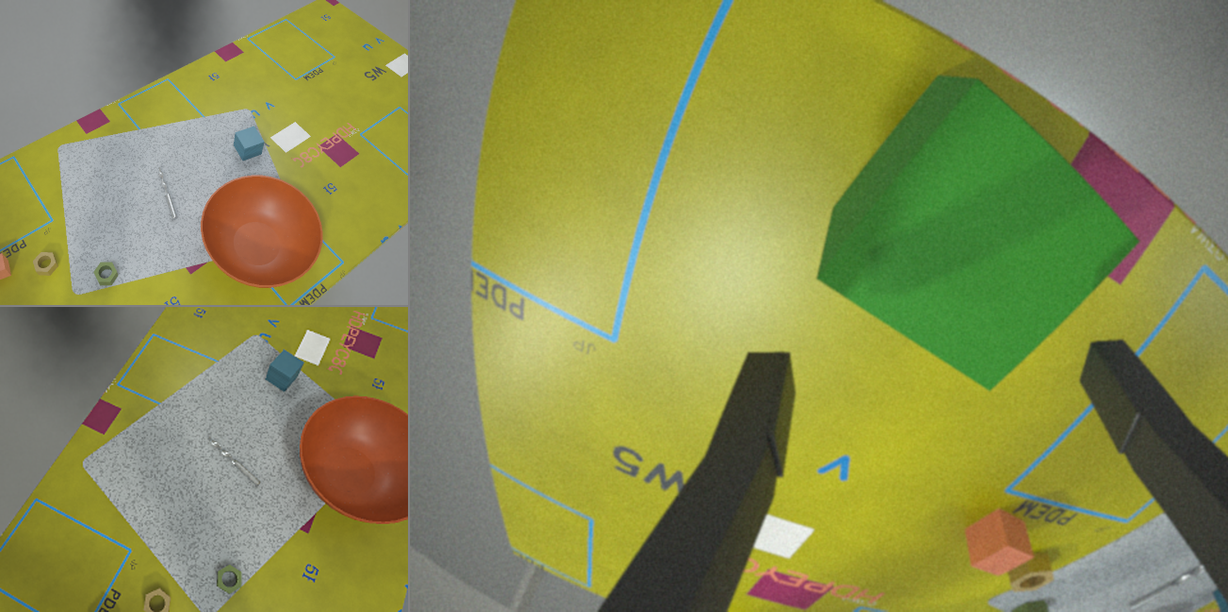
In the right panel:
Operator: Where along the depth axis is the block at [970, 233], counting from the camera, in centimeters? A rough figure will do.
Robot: 10
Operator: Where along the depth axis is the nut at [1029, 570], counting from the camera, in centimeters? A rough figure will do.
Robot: 26
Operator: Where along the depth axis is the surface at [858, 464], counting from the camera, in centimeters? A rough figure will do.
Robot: 23
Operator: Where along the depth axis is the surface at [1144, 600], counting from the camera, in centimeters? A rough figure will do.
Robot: 32
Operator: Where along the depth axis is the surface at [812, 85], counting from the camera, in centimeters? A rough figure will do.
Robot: 14
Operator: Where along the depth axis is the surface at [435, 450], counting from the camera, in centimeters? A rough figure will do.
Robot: 165
